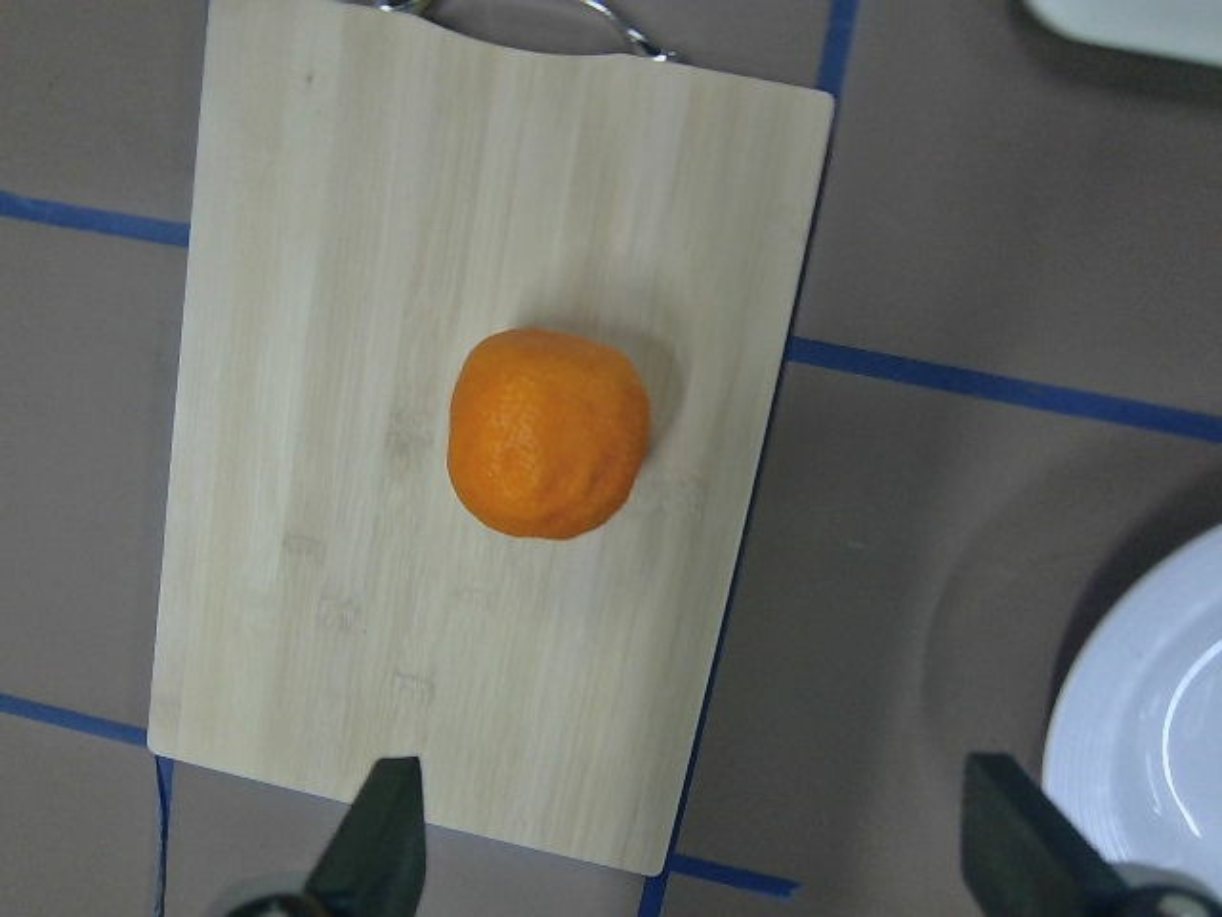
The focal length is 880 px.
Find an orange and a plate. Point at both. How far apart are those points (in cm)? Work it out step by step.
Orange: pixel (548, 405), depth ≈ 27.7 cm
Plate: pixel (1135, 734), depth ≈ 34.1 cm
Offset in the image plane ≈ 25.4 cm
Depth offset = 34.1 - 27.7 = 6.4 cm
Total distance = √(offset in the image plane² + depth offset²) = √(25.4² + 6.4²) = 26.2 cm
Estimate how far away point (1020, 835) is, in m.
0.124
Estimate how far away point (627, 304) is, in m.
0.329
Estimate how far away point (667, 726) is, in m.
0.363
